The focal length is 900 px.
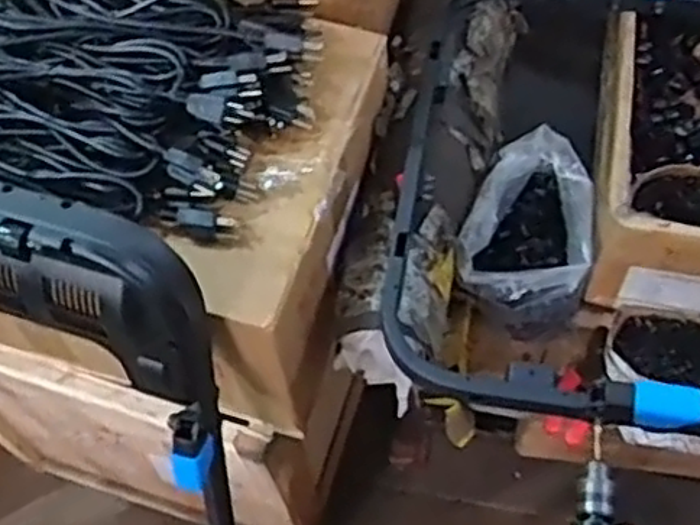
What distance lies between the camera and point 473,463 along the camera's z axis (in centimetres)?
159.1

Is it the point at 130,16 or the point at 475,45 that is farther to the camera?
the point at 475,45

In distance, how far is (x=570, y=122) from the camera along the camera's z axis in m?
1.176

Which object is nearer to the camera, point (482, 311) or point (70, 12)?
point (70, 12)

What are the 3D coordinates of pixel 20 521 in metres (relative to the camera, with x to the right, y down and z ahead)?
(-0.576, 0.452, 1.627)

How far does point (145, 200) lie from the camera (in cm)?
78.1

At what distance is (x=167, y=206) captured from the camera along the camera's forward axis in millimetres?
782

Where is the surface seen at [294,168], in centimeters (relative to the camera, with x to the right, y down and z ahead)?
(-5.0, -8.6, 81.0)

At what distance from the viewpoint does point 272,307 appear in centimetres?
74.1

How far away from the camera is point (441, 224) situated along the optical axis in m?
0.864

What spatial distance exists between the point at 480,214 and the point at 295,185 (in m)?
0.213

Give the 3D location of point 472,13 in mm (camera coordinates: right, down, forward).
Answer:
(135, -274, 965)

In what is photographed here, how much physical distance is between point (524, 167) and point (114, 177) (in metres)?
0.413

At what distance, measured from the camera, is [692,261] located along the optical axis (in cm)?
88.7

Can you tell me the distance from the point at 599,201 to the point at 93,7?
0.545 metres

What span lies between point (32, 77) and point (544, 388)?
20.95 inches

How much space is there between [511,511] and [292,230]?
992mm

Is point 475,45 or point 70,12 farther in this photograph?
point 475,45

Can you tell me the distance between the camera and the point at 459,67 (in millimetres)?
940

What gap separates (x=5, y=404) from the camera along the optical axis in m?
1.268

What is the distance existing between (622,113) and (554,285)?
19.6cm
